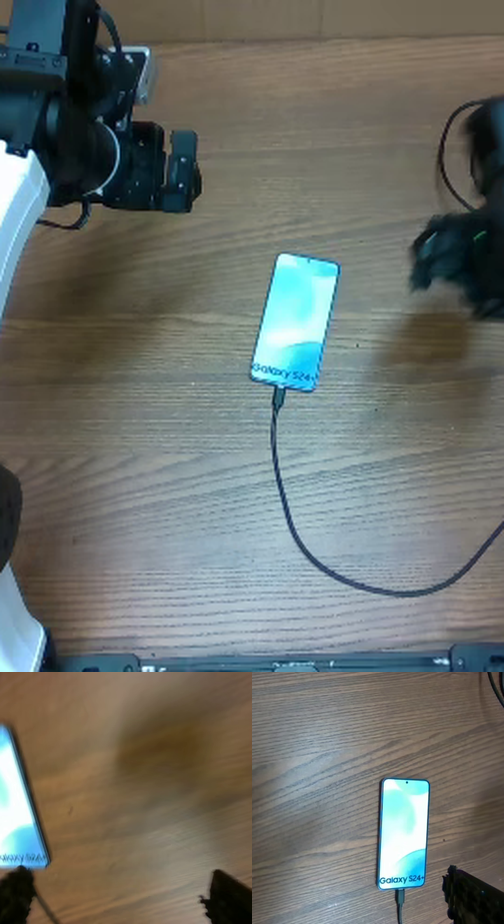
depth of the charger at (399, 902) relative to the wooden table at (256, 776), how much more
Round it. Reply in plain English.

About 8 cm further away.

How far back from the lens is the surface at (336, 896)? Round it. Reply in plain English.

Approximately 31 cm.

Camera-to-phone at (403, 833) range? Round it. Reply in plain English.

Its depth is about 33 cm.

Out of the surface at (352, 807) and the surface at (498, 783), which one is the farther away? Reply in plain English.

The surface at (498, 783) sits farther back.

